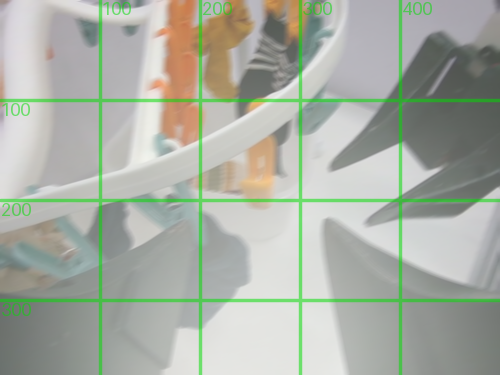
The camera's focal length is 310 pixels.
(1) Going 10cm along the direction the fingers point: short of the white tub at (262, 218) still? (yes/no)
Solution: Yes.
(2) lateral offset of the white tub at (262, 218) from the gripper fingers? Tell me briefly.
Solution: The left/right gap between the gripper fingers and the white tub at (262, 218) measures 1.0cm right.
